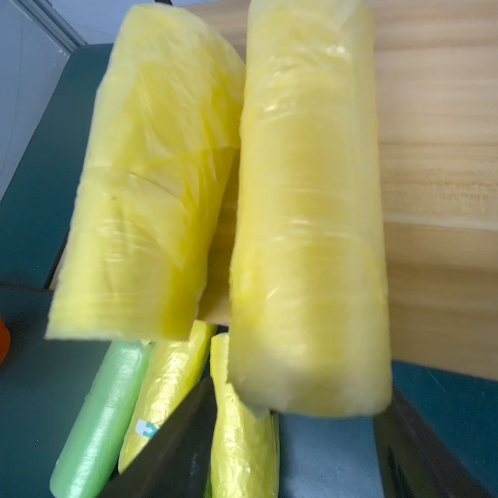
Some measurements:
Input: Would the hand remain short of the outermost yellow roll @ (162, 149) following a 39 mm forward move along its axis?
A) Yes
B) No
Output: A
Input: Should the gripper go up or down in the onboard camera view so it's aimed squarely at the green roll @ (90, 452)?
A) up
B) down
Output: B
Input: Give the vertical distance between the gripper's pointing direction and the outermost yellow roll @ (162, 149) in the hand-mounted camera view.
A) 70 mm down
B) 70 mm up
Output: B
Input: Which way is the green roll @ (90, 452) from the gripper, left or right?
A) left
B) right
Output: A
